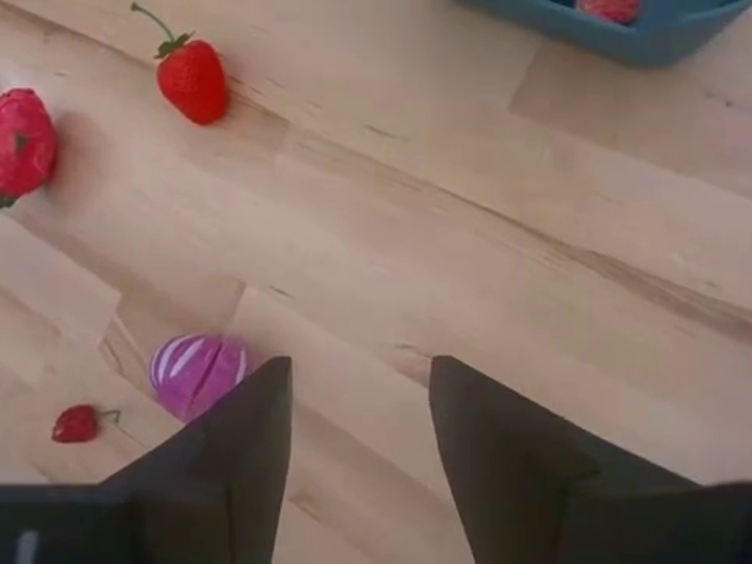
Operator: Tell me, which is farther from the gripper's fingertips: the purple-striped fruit at (196, 373) or the small cherry?
Robot: The small cherry.
Operator: If you compare how far the red fruit at (10, 141) and the strawberry at (195, 82) are from the gripper's fingertips, which one is farther?
Robot: The red fruit.
